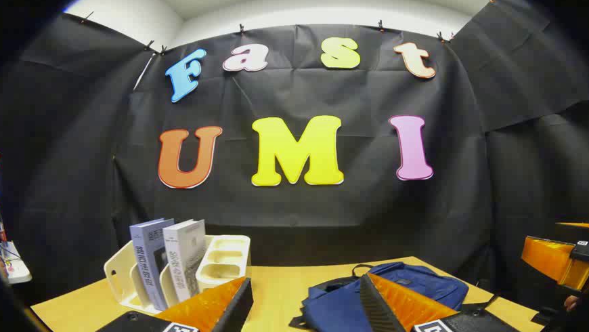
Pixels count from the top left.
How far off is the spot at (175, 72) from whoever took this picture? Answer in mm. 922 mm
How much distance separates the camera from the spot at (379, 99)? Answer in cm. 79.0 cm
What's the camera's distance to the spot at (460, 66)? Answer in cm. 67.2 cm
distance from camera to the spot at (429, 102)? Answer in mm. 718 mm
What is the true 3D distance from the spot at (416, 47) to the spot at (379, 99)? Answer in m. 0.443 m
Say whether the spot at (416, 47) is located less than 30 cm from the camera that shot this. No
